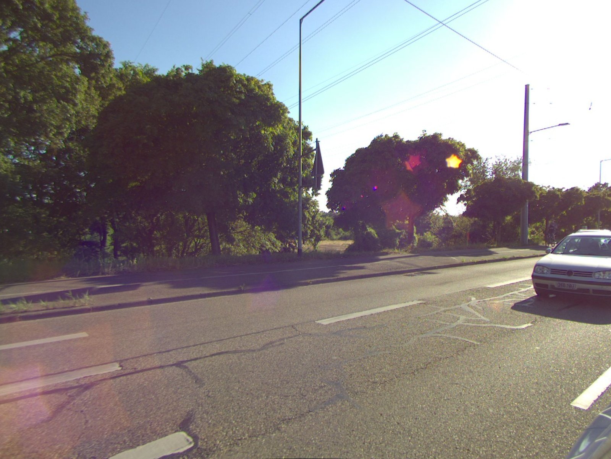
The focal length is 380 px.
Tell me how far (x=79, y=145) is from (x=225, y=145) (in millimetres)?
4578

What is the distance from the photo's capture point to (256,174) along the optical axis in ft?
43.3

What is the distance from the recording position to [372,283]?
987 centimetres

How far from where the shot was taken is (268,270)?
1108 cm

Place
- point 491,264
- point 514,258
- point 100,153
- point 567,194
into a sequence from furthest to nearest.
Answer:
point 567,194
point 514,258
point 491,264
point 100,153

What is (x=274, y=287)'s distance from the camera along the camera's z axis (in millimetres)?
9076

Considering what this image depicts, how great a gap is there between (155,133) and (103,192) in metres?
4.22

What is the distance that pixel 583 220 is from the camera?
37392mm

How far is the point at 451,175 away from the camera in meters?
19.6

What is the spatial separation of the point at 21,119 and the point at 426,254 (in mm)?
16846

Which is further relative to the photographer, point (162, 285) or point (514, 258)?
point (514, 258)

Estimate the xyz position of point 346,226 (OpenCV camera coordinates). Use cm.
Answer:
(199, -13, 1830)

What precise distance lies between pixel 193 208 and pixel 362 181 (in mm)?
8044

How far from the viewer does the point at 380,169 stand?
1743cm

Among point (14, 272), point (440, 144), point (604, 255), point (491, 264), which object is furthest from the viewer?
point (440, 144)

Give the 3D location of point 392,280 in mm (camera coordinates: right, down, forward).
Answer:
(2409, 1354, 10459)

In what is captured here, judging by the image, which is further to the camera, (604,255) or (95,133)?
(95,133)

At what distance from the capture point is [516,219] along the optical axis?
33.0m

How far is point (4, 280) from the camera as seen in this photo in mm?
8337

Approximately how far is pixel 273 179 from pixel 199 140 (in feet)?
11.2

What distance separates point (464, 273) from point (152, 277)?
9.20 metres

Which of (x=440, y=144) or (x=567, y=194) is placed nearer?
(x=440, y=144)

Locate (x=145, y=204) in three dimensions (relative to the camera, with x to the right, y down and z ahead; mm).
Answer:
(-4734, -724, 11245)
